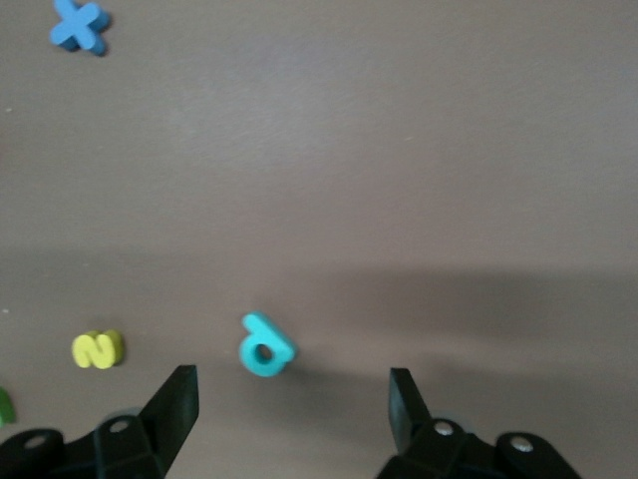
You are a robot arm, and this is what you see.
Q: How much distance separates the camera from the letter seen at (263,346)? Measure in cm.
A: 20.5
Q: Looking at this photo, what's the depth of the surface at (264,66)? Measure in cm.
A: 19.1
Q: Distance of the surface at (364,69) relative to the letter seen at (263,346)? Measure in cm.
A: 14.9
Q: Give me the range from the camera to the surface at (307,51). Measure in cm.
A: 18.8
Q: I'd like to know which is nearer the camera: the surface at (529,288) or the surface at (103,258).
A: surface at (529,288)
